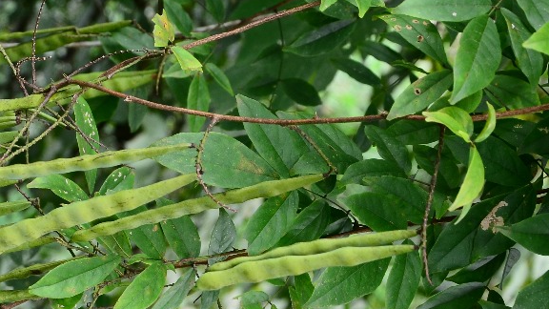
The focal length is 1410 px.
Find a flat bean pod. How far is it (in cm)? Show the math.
Location: (193, 206)
Opposite edges: (71, 236), (323, 175)
Size in pixels = √((323 − 71)² + (236 − 175)²) = 259 px
Actual size ≈ 11.2 cm
Distance from the camera = focal length × actual size ÷ size in pixels = 1410 × 11.2 ÷ 259 = 61.0 cm
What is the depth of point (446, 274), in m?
0.665
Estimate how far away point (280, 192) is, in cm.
62.5
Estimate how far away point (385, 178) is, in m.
0.638
